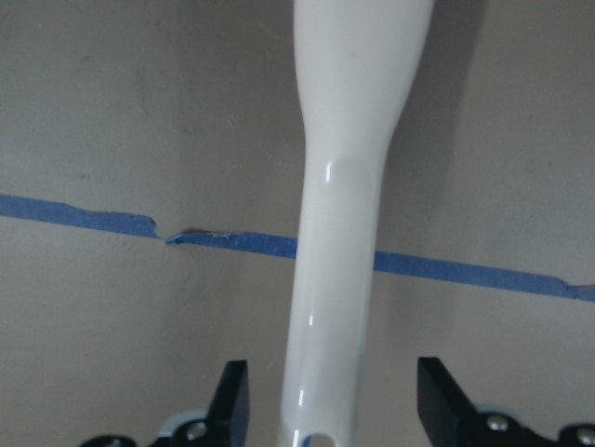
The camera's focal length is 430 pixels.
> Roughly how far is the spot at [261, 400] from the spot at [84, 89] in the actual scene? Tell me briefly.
Roughly 17 cm in a straight line.
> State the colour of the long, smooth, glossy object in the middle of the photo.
white
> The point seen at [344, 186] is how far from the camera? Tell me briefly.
Looks like 13 cm.
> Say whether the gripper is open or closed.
The gripper is open.
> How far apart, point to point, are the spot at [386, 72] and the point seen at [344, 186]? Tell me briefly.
3 cm or so.
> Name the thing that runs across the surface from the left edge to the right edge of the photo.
a strip of tape
